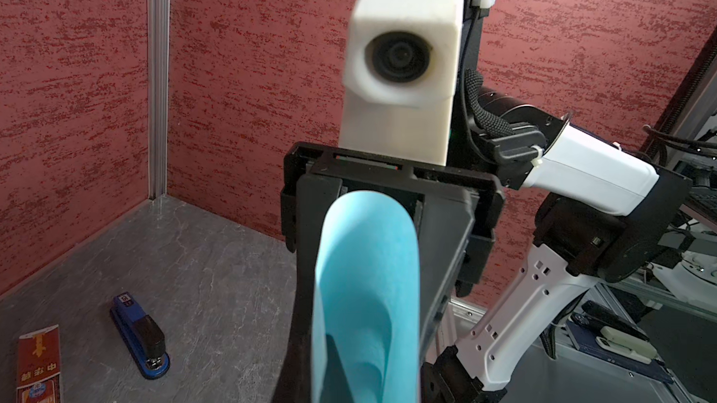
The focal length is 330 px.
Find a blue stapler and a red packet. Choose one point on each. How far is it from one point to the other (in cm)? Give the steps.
Blue stapler: pixel (142, 341), depth ≈ 50.1 cm
Red packet: pixel (39, 392), depth ≈ 44.2 cm
Difference in the image plane ≈ 11.5 cm
Depth difference = 50.1 - 44.2 = 5.9 cm
Total distance = sqrt(difference in the image plane^2 + depth difference^2) = sqrt(11.5^2 + 5.9^2) = 12.9 cm
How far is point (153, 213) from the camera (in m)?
0.834
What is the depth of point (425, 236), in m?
0.127
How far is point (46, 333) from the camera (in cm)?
51.2
